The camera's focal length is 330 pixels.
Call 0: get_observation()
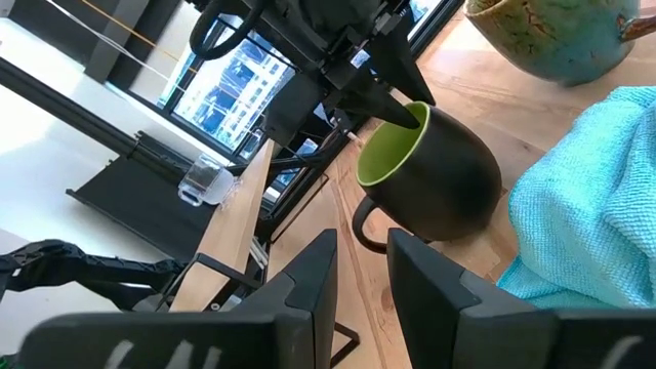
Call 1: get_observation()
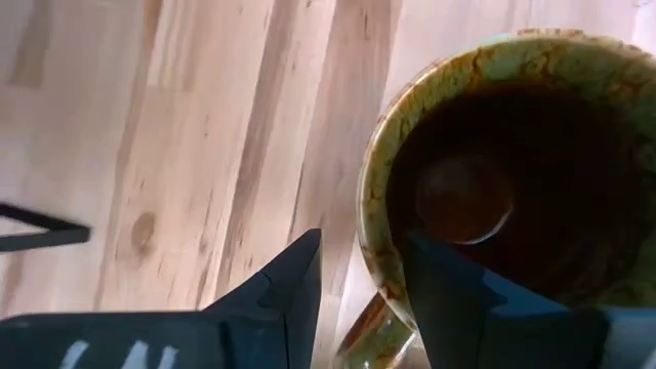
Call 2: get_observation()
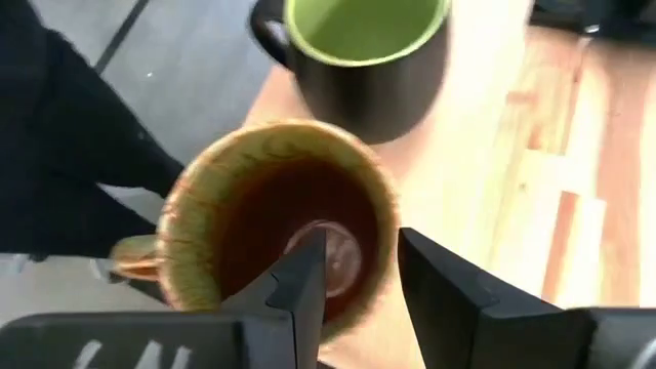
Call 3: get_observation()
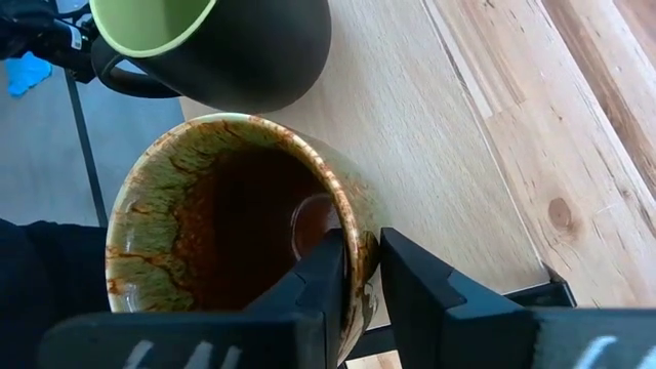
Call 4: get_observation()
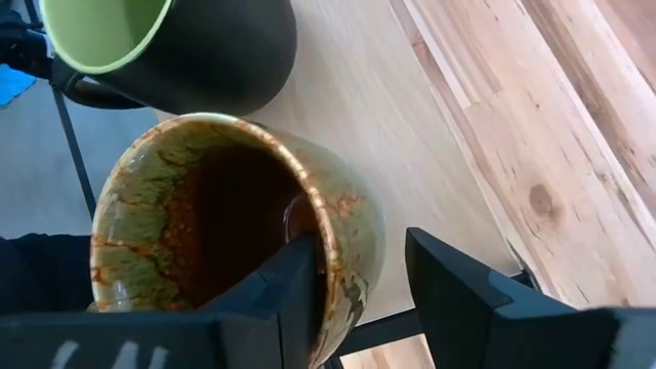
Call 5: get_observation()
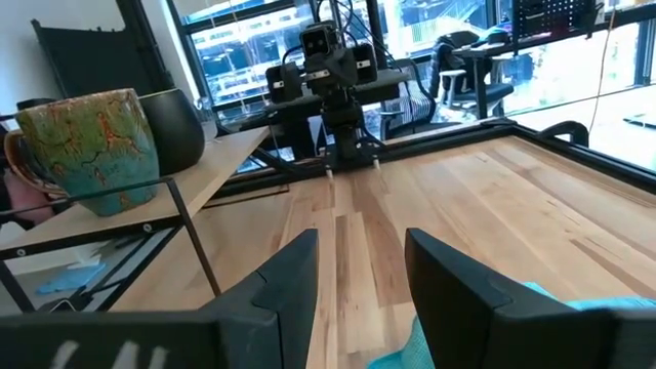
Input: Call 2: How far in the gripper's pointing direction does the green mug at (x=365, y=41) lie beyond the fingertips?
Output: 0.143 m
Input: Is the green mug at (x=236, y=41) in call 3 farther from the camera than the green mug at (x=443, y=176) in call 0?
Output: no
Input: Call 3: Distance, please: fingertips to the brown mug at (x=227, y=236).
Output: 0.074 m
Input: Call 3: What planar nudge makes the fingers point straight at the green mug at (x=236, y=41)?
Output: 0.052 m to the left, then 0.064 m up
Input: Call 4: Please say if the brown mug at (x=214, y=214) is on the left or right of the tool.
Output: left
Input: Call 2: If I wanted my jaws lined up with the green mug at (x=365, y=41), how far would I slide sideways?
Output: 0.010 m to the right
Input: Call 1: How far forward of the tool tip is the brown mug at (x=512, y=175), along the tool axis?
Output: 0.073 m
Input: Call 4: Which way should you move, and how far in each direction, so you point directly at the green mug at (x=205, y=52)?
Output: 0.066 m to the left, then 0.060 m up
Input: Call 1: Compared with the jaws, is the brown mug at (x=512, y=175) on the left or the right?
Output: right
